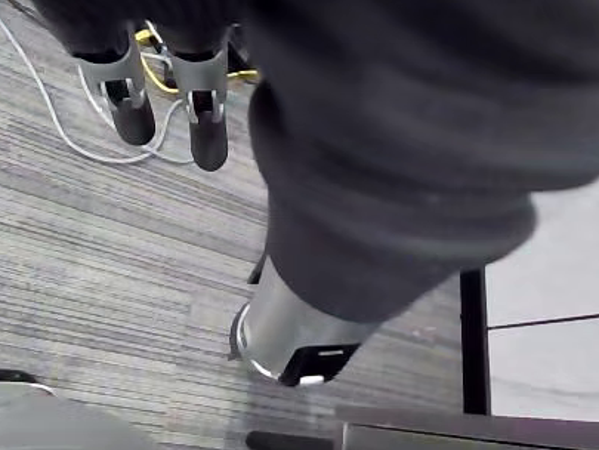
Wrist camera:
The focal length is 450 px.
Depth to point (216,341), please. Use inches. 25.9 in.
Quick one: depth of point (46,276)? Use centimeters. 56.0 cm.
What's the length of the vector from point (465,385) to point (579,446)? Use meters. 0.657 m.
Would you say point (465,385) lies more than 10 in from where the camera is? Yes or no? Yes.
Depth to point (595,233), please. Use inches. 30.6 in.
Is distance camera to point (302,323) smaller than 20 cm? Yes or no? Yes.
